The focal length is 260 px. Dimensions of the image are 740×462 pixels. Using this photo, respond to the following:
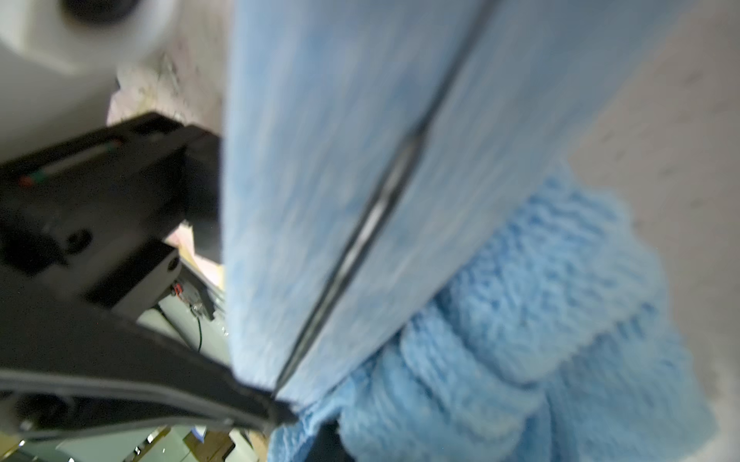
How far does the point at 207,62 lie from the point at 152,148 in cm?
4.6

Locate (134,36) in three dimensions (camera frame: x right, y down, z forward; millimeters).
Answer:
(-59, -45, 66)

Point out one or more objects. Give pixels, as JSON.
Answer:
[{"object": "case", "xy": [341, 160]}, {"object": "fluffy cloth", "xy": [540, 320]}]

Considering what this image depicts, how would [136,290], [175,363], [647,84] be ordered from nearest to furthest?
[647,84] → [175,363] → [136,290]

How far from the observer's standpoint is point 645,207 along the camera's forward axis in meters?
0.06

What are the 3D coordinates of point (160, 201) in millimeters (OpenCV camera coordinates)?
(-89, -11, 112)

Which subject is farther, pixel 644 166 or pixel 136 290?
pixel 136 290

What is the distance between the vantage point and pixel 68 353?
0.212 ft

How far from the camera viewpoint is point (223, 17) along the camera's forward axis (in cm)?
10.2

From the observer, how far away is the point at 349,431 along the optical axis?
0.210 ft

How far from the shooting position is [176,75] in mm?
139

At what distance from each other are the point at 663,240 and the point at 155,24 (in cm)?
13.7

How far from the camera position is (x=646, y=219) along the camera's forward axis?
0.199ft

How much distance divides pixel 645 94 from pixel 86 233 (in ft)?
0.50

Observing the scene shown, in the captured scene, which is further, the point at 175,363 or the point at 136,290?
the point at 136,290

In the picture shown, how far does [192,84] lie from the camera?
0.14m

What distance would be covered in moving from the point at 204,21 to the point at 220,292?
0.834ft

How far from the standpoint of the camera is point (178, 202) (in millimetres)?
124
